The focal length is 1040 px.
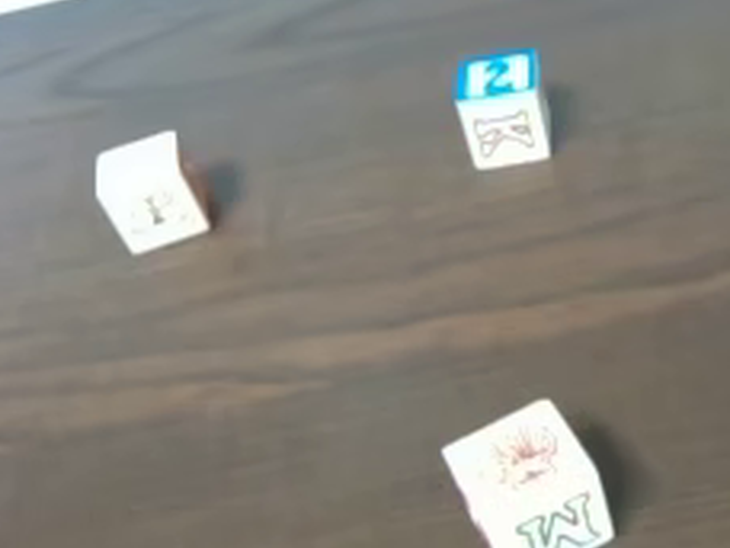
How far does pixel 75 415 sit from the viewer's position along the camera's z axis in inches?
14.16

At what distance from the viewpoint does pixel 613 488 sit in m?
0.268

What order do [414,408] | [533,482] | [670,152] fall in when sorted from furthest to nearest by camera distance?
[670,152] → [414,408] → [533,482]

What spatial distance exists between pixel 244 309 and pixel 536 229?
0.104 metres

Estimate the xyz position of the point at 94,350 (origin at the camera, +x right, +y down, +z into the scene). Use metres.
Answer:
(-0.090, 0.027, 0.382)

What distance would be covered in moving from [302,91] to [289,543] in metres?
0.242

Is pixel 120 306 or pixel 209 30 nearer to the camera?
pixel 120 306

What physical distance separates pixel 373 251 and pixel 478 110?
0.063 m

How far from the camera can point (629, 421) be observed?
28.3 cm

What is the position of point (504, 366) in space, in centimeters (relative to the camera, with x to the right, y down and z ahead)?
(4.3, 2.8, 31.5)

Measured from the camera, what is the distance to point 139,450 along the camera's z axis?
337 mm

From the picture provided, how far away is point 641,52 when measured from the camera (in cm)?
42.3

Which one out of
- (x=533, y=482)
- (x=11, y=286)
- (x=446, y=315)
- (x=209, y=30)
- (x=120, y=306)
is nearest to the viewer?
(x=533, y=482)

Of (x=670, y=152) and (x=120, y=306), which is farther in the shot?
(x=120, y=306)

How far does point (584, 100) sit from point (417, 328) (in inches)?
5.12

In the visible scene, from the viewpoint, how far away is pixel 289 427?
32.3 centimetres

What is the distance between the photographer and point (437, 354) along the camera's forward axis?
0.328 m

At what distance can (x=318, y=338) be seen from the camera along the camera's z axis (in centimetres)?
35.2

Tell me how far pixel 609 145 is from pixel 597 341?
0.330ft

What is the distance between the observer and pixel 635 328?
309 millimetres

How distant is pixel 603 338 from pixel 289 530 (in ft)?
0.353

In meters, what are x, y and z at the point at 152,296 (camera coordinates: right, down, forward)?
(-0.074, 0.009, 0.396)

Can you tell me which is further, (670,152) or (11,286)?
(11,286)
